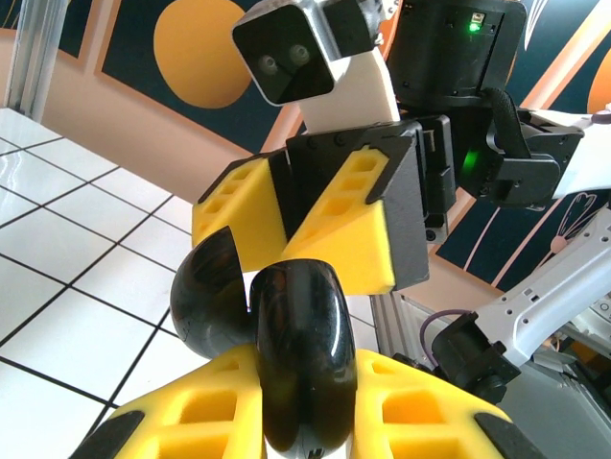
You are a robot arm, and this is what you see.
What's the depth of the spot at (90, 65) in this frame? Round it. 0.65 meters.
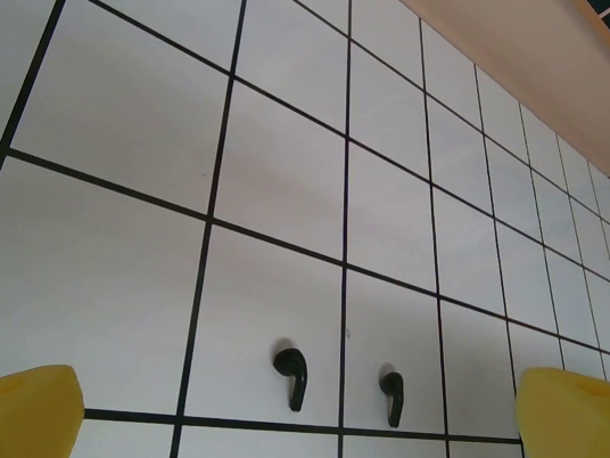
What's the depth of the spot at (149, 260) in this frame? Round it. 0.22 meters.
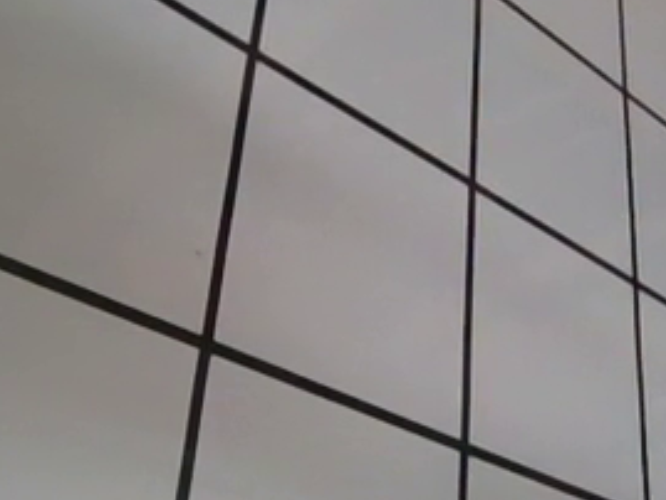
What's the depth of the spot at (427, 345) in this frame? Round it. 0.32 meters.
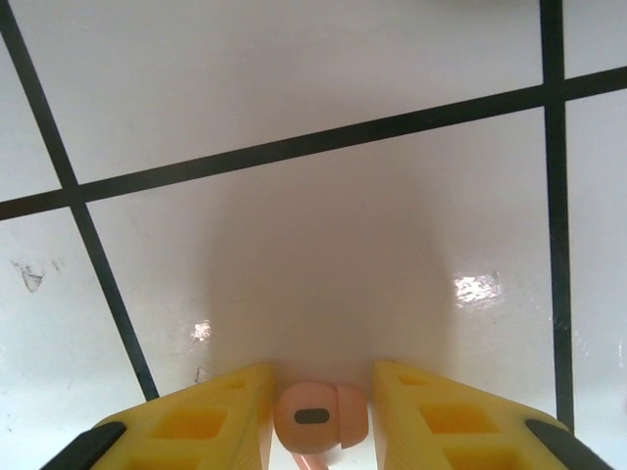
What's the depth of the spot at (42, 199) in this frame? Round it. 0.08 meters.
